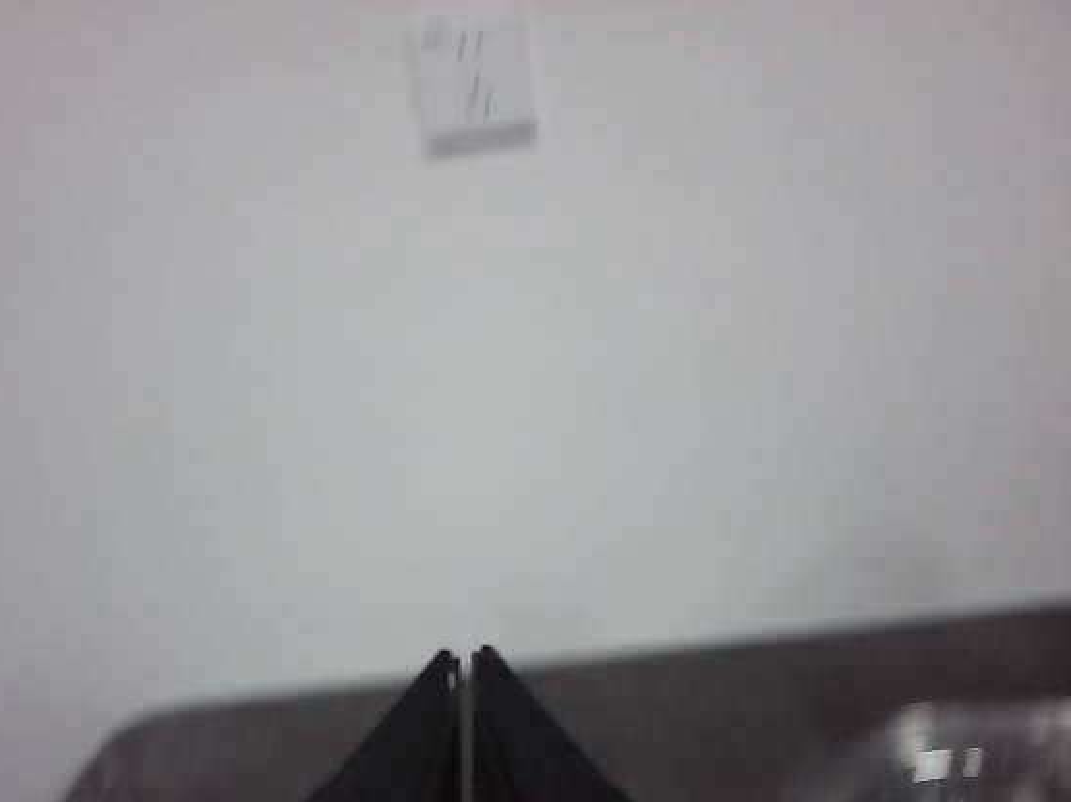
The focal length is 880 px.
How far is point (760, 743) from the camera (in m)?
0.663
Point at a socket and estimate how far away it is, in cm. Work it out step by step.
Position in the image: (472, 82)
Edges: (410, 88), (532, 73)
Size in the image = sqrt((532 - 410)**2 + (88 - 73)**2) = 123 px
Actual size ~ 10.1 cm
Distance = focal length * actual size / size in the image = 880 * 10.1 / 123 = 72.3 cm
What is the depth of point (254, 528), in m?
0.777
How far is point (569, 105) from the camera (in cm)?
72.0
